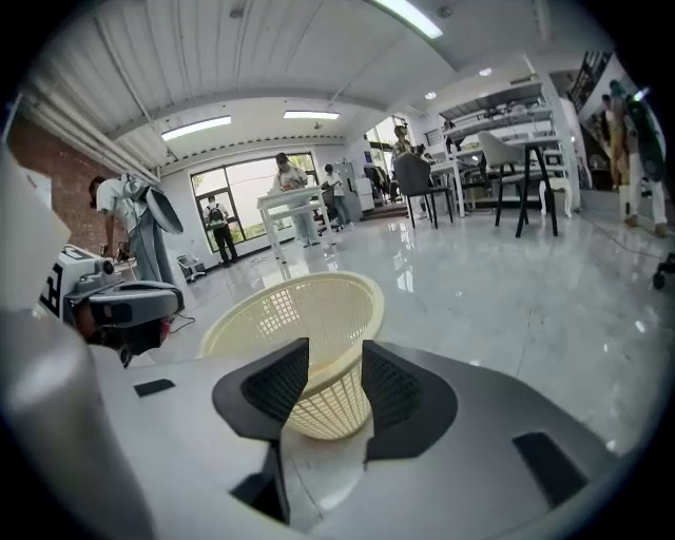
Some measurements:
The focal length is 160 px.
**The surface at column 256, row 285 — depth?**
about 1.3 meters

**How far off is the surface at column 197, row 190 from whoever took this picture?**
about 3.1 meters

**Where along the depth axis is the surface at column 187, row 263, counting from the camera?**
about 2.6 meters

**In this picture, how far from the camera is the surface at column 286, row 139?**
about 3.7 meters

**In this picture, how far from the camera is the surface at column 431, row 297?**
about 0.5 meters

**whats closer to the camera the surface at column 187, row 281 or the surface at column 294, row 158**
the surface at column 187, row 281

